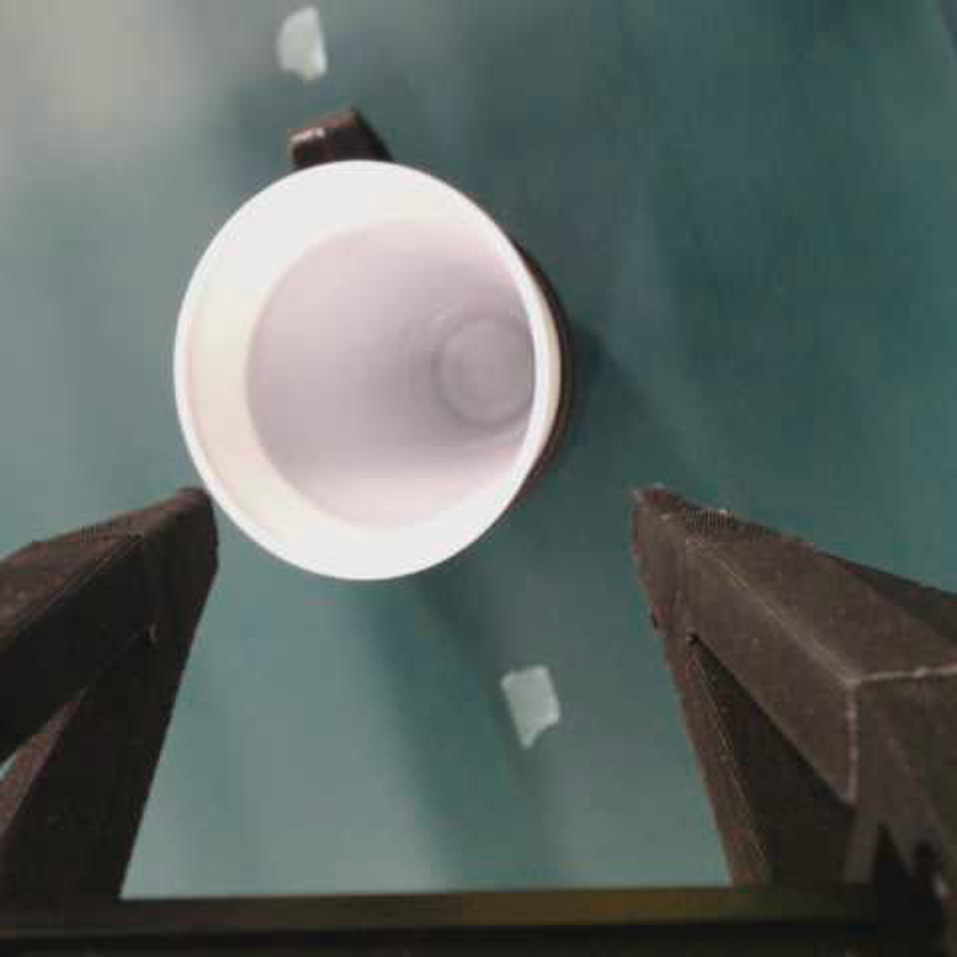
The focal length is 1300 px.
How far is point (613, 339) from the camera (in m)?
0.331
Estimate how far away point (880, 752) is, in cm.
8.6
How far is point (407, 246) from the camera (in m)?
0.283
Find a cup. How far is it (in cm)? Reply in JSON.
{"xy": [365, 369], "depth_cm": 30.5}
